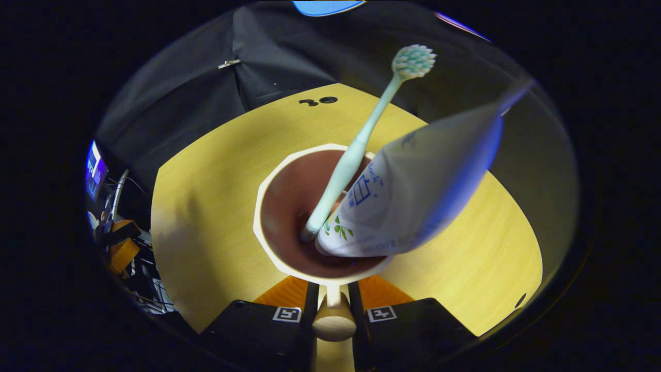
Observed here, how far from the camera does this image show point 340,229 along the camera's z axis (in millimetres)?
77

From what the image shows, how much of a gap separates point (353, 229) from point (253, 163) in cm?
28.5

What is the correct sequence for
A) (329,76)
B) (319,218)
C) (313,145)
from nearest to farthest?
(319,218) → (313,145) → (329,76)

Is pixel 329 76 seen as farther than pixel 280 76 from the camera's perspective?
No

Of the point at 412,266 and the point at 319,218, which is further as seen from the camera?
the point at 412,266

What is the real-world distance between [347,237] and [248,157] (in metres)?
0.31

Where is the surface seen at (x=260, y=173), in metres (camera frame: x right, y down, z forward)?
(-0.123, -0.034, 0.273)

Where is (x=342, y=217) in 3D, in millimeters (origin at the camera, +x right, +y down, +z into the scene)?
(5, 14, 75)

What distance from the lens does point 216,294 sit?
0.488ft

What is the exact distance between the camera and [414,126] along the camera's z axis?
12.51 inches

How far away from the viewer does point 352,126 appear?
33.1cm

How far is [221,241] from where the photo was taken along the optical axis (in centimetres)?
20.2

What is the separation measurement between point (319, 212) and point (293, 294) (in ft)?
0.21

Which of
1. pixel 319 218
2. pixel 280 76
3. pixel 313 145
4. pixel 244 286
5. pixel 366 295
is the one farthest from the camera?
pixel 280 76

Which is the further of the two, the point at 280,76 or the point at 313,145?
the point at 280,76

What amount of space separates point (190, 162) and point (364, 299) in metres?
0.50

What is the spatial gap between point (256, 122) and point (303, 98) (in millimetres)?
180

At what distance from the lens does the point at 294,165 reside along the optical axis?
0.327ft

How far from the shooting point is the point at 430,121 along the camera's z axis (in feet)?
1.01

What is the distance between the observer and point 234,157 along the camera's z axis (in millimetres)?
309

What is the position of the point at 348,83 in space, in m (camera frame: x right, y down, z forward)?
(0.059, -0.413, 0.454)

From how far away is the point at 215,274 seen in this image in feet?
0.56

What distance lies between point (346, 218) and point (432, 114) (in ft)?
1.22
